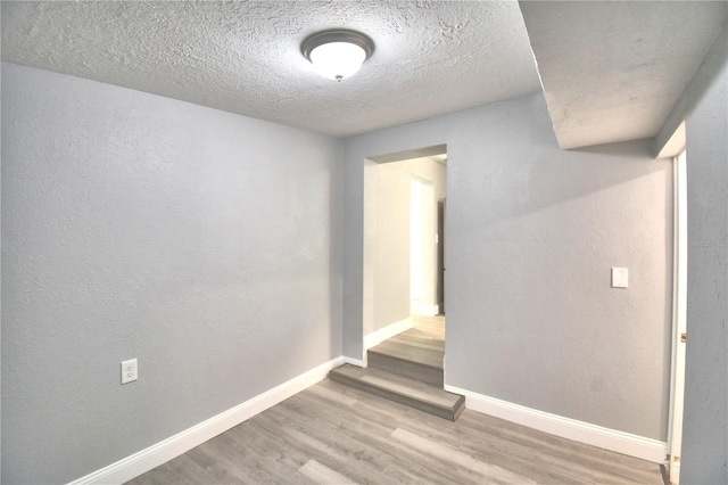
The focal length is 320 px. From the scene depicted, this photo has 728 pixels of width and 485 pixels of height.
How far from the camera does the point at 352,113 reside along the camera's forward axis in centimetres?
260

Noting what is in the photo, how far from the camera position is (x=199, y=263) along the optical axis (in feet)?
7.61

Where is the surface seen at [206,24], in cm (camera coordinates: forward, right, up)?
(141, -69, 95)

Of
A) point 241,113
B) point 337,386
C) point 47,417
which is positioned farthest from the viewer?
point 337,386

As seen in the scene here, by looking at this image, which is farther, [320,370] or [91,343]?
[320,370]

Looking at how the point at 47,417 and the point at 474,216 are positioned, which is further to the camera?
the point at 474,216

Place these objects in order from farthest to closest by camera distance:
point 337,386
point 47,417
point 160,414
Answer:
point 337,386, point 160,414, point 47,417

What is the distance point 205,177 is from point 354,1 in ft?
5.28

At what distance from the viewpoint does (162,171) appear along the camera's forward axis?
2125 mm

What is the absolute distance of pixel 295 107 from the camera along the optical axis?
244cm

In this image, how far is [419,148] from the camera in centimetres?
289

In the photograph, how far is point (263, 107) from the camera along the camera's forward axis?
2414 mm

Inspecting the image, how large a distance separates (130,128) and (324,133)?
1649mm

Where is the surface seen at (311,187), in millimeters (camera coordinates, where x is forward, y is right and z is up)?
(3125, -509, 531)

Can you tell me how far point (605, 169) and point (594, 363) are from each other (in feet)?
4.21

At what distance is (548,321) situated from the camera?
231 cm

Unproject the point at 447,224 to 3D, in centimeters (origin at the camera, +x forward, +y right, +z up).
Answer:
(272, 70, 15)

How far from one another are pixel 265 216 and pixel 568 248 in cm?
231

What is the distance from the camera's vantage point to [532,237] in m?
2.36

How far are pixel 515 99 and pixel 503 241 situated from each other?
1.05 m

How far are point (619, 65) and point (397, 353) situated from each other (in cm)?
280

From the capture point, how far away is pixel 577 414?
2217 mm

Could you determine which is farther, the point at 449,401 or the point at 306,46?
the point at 449,401
